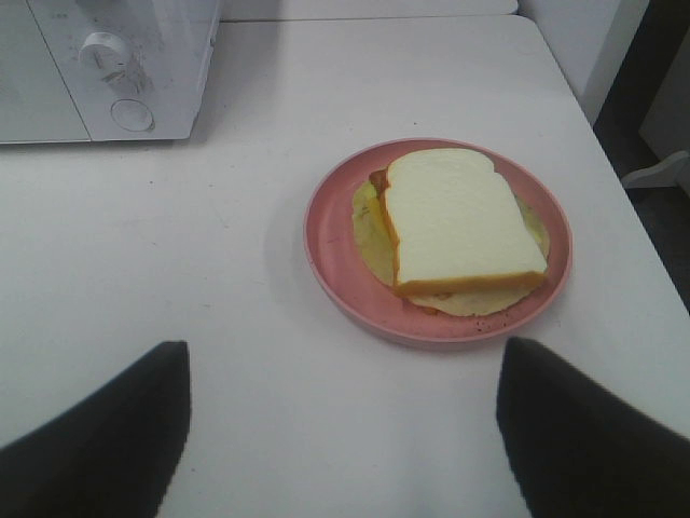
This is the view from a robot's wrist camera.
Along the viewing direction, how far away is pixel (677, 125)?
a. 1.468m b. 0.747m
a.
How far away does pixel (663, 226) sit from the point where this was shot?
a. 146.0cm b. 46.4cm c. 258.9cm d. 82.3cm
a.
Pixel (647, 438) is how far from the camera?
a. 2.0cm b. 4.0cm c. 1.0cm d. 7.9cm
d.
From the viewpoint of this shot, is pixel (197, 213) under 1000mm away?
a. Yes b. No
a.
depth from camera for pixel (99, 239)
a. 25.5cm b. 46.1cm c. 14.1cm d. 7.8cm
b.
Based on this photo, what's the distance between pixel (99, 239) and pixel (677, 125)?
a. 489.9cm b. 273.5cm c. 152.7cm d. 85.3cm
c.
